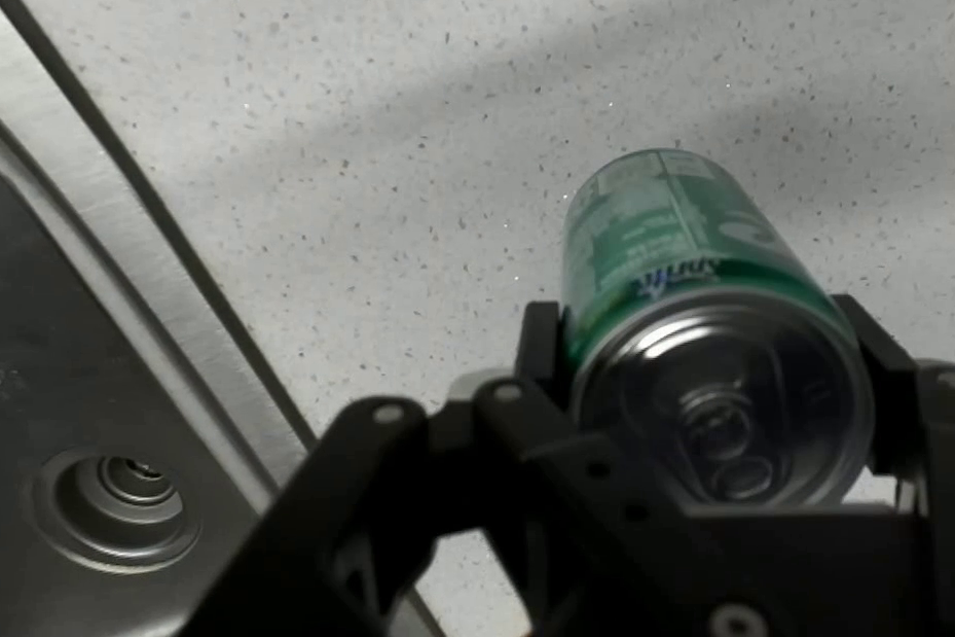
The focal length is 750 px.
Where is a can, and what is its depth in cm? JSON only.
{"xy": [720, 383], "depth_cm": 13.6}
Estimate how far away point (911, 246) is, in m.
0.338
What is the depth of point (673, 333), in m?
0.133
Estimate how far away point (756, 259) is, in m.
0.138
